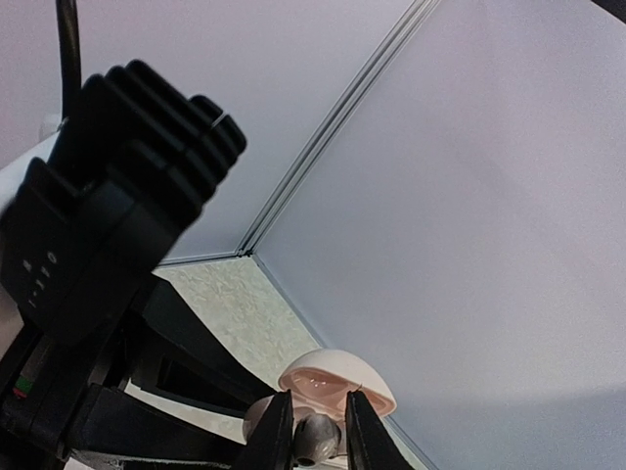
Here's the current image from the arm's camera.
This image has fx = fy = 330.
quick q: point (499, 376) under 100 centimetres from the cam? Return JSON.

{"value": true}

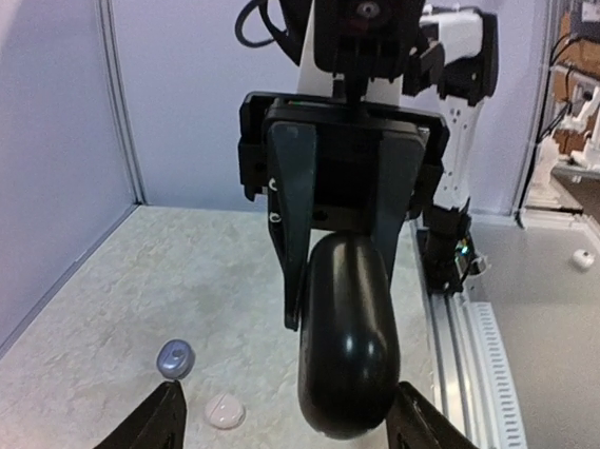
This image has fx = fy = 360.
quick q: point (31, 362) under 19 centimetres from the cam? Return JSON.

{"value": false}

